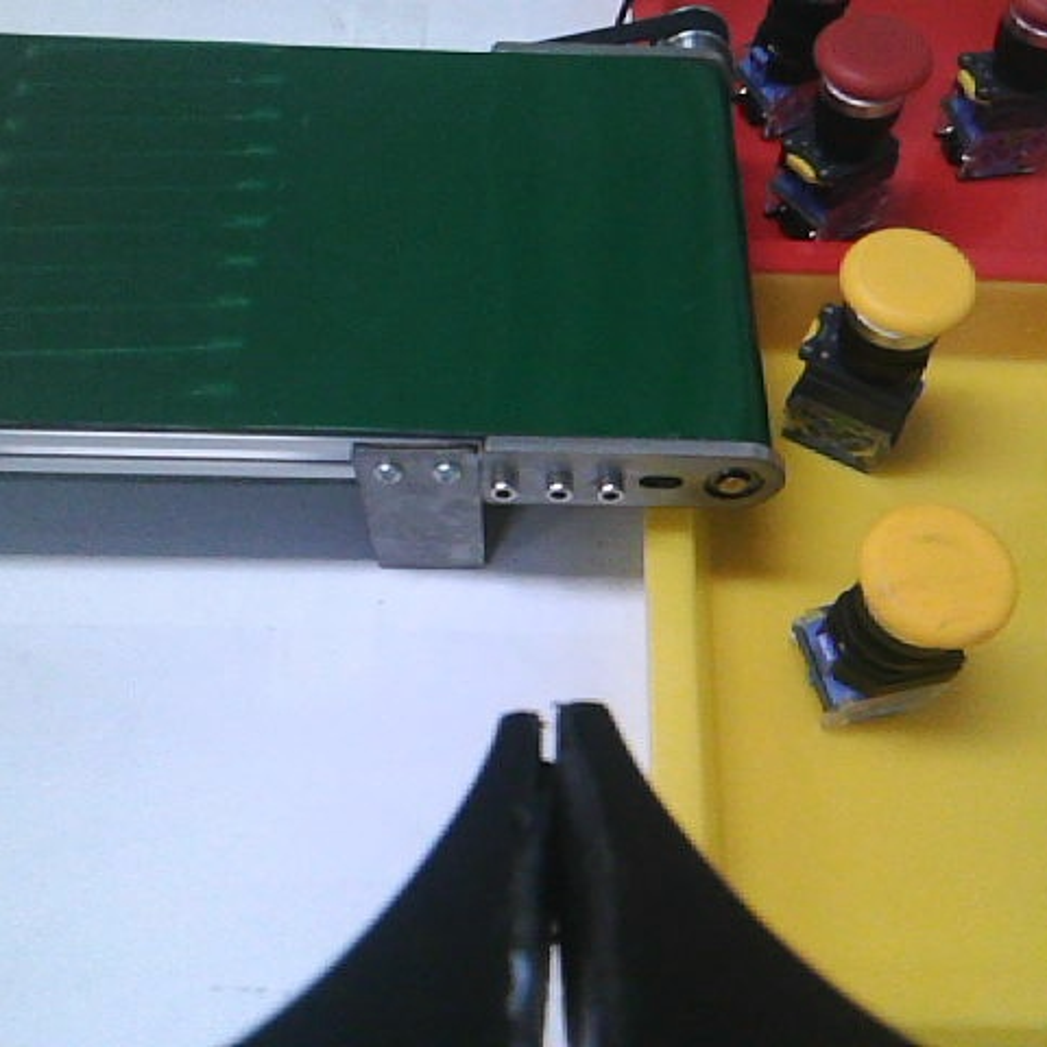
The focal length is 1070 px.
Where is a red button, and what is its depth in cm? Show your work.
Position in the image: (873, 55)
Opposite edges: (816, 57), (930, 57)
Apparent span = 930 − 816 = 114 px
True span ≈ 3.6 cm
Depth = focal length × true span / apparent span = 1070 × 3.6 / 114 = 33.8 cm
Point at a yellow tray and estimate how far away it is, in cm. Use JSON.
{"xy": [1015, 862], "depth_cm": 29.8}
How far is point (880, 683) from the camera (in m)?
0.29
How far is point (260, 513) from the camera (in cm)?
34.5
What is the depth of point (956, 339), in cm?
37.9
